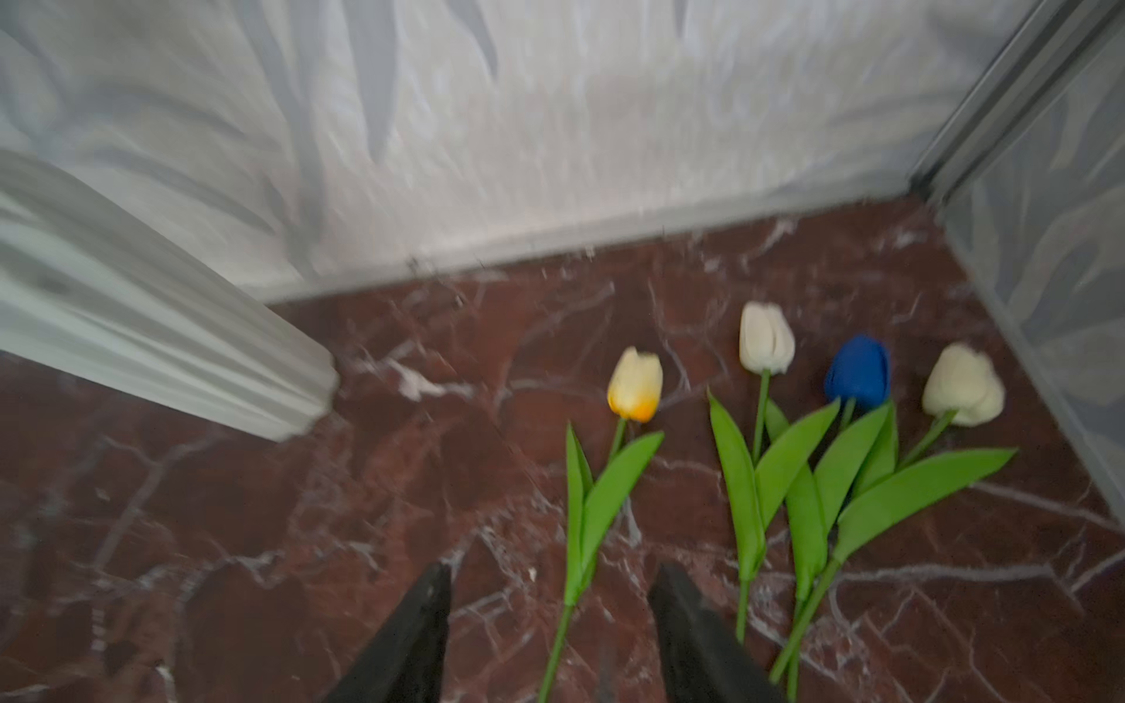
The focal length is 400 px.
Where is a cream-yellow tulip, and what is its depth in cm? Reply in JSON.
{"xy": [638, 374], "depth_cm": 26.9}
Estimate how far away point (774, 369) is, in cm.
27.4
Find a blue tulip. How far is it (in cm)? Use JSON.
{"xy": [857, 376], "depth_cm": 25.1}
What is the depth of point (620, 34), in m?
0.259
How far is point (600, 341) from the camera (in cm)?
32.2
